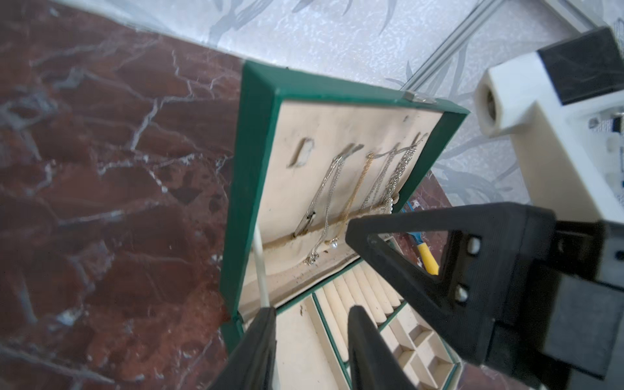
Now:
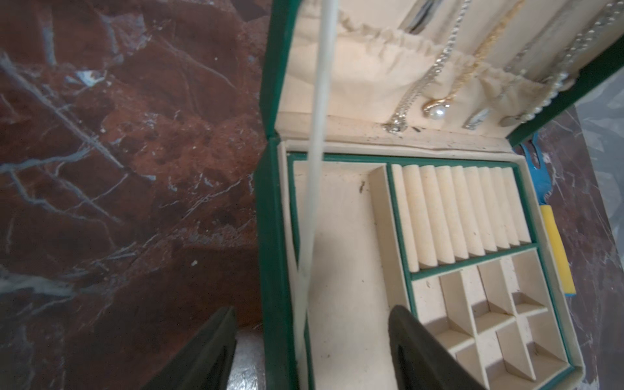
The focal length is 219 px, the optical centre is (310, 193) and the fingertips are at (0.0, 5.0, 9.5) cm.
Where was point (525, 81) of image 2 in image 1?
[374, 210]
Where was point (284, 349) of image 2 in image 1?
out of view
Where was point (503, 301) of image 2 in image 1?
[406, 341]
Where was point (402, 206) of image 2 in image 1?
[328, 317]
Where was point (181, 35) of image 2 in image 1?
[138, 241]
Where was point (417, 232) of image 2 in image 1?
[342, 328]
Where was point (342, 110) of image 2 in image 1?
[276, 269]
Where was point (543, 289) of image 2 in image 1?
[425, 319]
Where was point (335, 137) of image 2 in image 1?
[276, 292]
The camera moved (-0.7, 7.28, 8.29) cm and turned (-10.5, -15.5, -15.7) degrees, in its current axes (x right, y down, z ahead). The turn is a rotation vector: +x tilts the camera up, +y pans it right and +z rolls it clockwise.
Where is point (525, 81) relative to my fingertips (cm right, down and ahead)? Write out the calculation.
Same point in image 1: (374, 210)
Lens distortion: small
Corrected for the turn = (374, 210) rotated by (10.5, 15.5, 15.7) degrees = (442, 197)
Disparity in y = 197 - 81 = 116 px
Pixels from centre = 197 - 193 = 4 px
Depth = (focal length × move down - pixels from centre × move ahead) / disparity = (219 × 7.28 - 4 × 8.29) / 116 = (1594.32 - 33.16) / 116 = 1561.16 / 116 = 13.5 cm
Right of the camera ≈ 13.3 cm
Down from the camera ≈ -6.5 cm
From the fingertips = (right, down, depth) - fingertips = (13.3, -6.5, 13.5) - (0.0, 5.0, 9.5) = (13.3, -11.5, 4.0) cm
Between the fingers? no
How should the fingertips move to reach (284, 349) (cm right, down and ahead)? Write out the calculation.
Same point in image 1: out of view, so can't triangulate
Depth ≈ 9.4 cm
Right of the camera ≈ -1.1 cm
Down from the camera ≈ 6.3 cm
From the fingertips = (right, down, depth) - fingertips = (-1.1, 6.3, 9.4) - (0.0, 5.0, 9.5) = (-1.1, 1.3, -0.1) cm
Between the fingers? maybe
